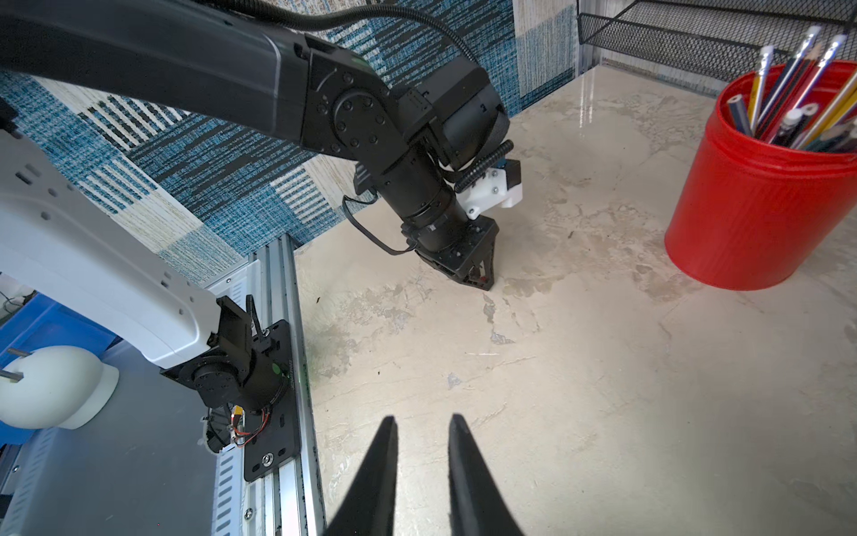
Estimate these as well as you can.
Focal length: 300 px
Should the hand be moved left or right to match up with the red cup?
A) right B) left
A)
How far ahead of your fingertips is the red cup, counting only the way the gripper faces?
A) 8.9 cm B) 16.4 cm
B)
